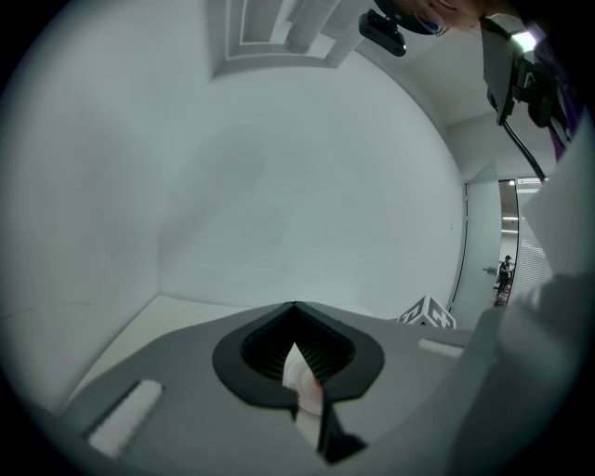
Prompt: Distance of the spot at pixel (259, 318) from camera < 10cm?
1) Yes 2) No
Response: 1

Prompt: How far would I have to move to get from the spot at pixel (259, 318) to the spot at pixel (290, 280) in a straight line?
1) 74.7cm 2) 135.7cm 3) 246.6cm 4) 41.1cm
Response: 4

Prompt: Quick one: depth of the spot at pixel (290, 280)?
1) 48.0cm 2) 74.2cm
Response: 1

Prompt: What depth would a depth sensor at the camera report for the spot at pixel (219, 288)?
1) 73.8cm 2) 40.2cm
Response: 2

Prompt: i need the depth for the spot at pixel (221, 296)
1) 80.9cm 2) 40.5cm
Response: 2

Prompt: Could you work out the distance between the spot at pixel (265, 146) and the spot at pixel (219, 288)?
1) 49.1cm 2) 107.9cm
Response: 1

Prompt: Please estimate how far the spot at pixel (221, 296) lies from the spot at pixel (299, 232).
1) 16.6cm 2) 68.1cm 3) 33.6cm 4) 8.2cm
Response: 3

